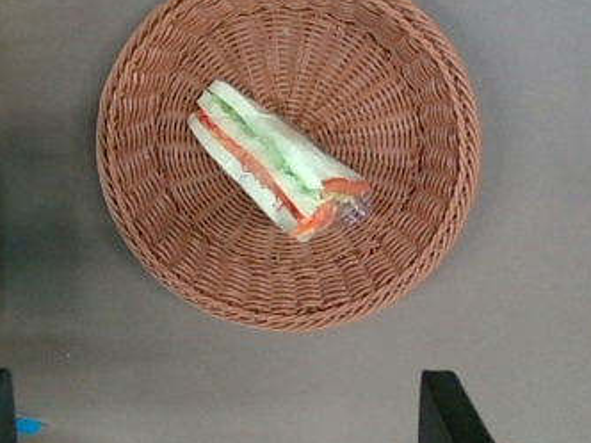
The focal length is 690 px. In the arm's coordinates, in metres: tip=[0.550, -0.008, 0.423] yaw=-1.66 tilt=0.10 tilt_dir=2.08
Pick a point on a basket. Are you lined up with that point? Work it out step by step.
Basket: at (323, 43)
Spot straight below the gripper: (295, 115)
Gap right in the image ~ 0.022 m
Gap up in the image ~ 0.057 m
Image right, in the arm's axes = (cos(yaw), sin(yaw)) = (cos(-1.66), sin(-1.66)) = (-0.089, -0.996)
Image up, in the arm's axes = (-sin(yaw), cos(yaw)) = (0.996, -0.089)
Move = gap right * image right + gap up * image up = 0.022 * (-0.089, -0.996) + 0.057 * (0.996, -0.089) = (0.055, -0.027) m
New position = tip + move = (0.550, -0.008) + (0.055, -0.027) = (0.605, -0.035) m
Length of the move = sqrt(0.055**2 + (-0.027)**2) = 0.061 m
Lined up (within 0.02 m)? 0.061 >= 0.02, so no
